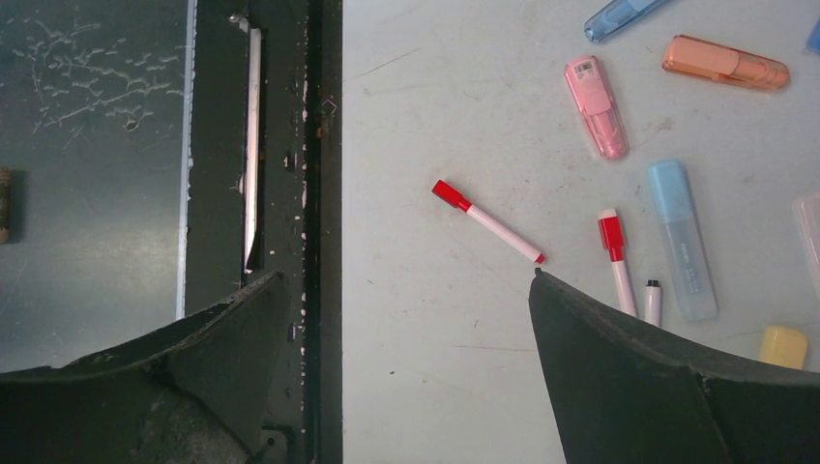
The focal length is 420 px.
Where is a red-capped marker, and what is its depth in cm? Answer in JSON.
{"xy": [445, 192], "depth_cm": 34.1}
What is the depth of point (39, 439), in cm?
5.2
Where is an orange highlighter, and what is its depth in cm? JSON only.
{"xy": [698, 58], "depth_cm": 31.1}
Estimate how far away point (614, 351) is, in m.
0.087
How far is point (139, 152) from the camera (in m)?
0.411
